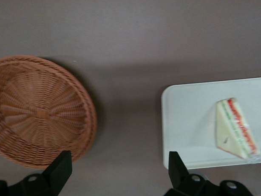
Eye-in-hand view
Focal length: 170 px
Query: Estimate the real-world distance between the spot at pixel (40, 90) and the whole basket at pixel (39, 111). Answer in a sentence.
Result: The real-world distance between the spot at pixel (40, 90) and the whole basket at pixel (39, 111) is approximately 5.6 centimetres.
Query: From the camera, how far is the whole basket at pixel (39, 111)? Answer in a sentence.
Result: The camera sees the whole basket at pixel (39, 111) at a depth of 43.2 centimetres.
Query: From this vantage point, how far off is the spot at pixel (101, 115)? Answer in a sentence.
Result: The z-distance from the camera to the spot at pixel (101, 115) is 44.7 centimetres.
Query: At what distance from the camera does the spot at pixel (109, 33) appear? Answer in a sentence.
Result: From the viewpoint of this photo, the spot at pixel (109, 33) is 38.5 centimetres away.
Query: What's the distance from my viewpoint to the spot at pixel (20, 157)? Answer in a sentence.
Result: The depth of the spot at pixel (20, 157) is 43.8 centimetres.
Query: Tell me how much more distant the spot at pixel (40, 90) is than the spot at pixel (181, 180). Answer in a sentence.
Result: How much farther the spot at pixel (40, 90) is than the spot at pixel (181, 180) from the camera: 30.5 centimetres.
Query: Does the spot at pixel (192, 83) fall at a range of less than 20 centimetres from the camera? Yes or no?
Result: No.
